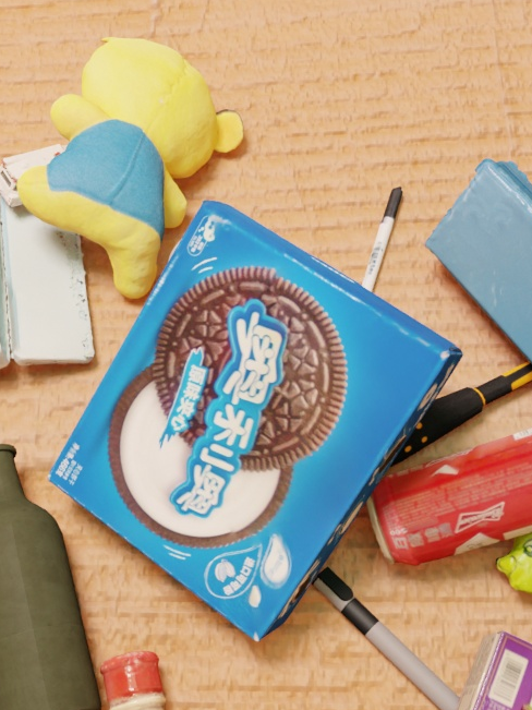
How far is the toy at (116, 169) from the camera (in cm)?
82.3
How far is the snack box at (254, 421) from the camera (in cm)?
69.1
